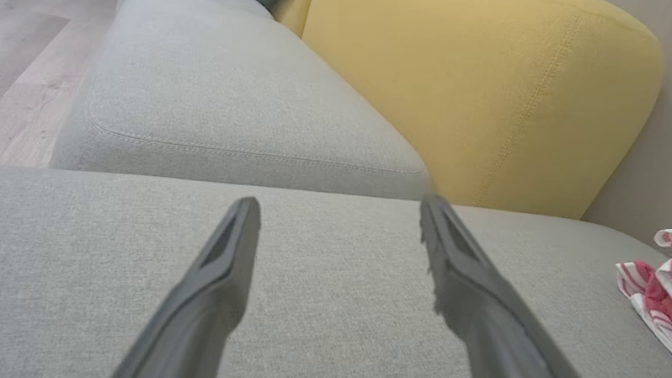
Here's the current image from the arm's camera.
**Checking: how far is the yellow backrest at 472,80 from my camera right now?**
about 0.711 metres

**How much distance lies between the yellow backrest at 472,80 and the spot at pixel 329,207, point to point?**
about 0.441 metres

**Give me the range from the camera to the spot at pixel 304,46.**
about 1.225 metres

